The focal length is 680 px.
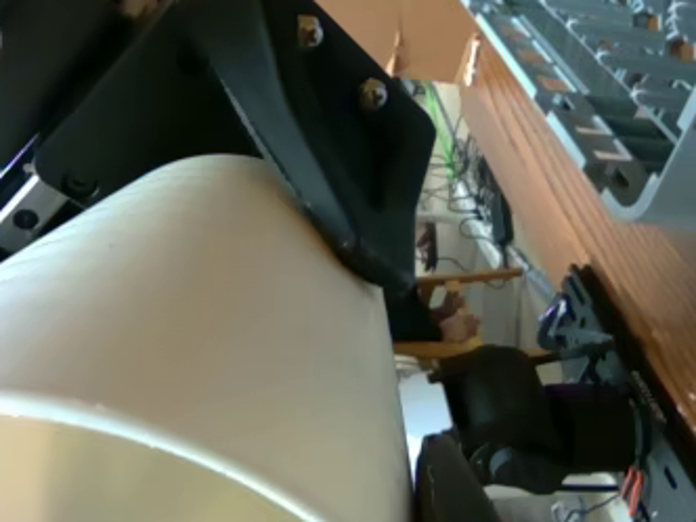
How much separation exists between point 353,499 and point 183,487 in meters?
0.06

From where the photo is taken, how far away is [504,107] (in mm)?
778

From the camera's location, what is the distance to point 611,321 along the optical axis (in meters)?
0.53

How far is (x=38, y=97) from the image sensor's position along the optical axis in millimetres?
167

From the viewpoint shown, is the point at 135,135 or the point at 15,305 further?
the point at 135,135

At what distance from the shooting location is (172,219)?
0.291 feet

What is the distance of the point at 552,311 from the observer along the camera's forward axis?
0.60 meters

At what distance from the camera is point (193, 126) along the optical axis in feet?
0.52

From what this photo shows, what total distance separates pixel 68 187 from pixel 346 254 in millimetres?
86

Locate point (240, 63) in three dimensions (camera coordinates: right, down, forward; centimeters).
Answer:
(-1.9, -3.6, 12.4)

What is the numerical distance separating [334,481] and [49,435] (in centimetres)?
6.3

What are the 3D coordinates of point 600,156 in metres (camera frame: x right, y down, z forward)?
(0.163, -0.068, 0.424)

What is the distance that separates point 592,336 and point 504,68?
382 millimetres

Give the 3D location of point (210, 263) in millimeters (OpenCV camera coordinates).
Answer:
(-16, 0, 82)

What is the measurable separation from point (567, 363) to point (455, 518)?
529 mm

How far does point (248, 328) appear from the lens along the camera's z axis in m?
0.07

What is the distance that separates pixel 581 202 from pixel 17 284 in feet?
1.93

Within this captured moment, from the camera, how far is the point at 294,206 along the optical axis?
0.11 metres

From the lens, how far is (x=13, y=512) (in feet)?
0.35

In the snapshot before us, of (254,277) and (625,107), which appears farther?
(625,107)

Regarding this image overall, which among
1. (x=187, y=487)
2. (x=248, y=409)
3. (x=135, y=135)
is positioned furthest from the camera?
(x=135, y=135)

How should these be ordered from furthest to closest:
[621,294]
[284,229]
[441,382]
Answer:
[621,294]
[441,382]
[284,229]
